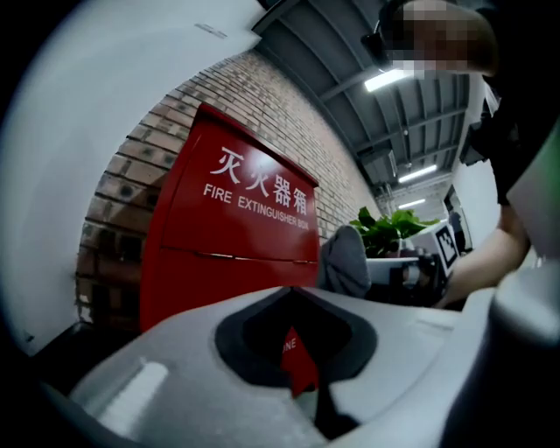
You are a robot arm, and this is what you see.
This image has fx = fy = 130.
The camera sees the leafy plant near (385, 232) at a depth of 44 cm.
Relative to the camera, point (374, 142) sits at a depth of 214 cm.
Between point (291, 256) and point (305, 212), the one that comes first in depth is point (291, 256).
